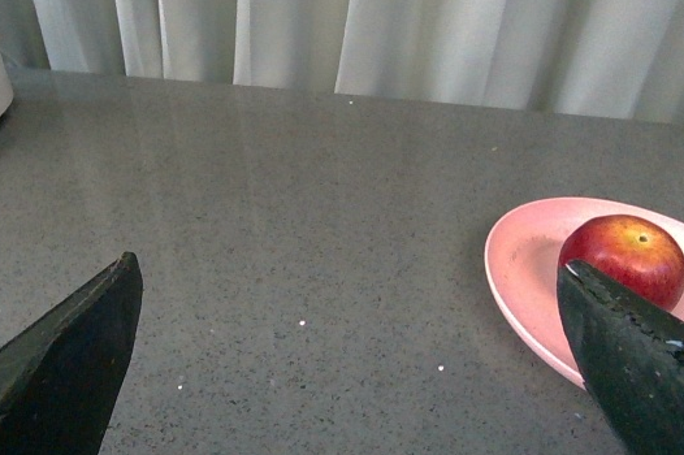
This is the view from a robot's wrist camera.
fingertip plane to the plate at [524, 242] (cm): 28.5
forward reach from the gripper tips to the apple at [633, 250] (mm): 203
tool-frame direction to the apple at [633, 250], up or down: down
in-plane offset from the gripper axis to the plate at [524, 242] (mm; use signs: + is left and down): -193, 218
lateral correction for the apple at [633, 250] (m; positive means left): -0.226
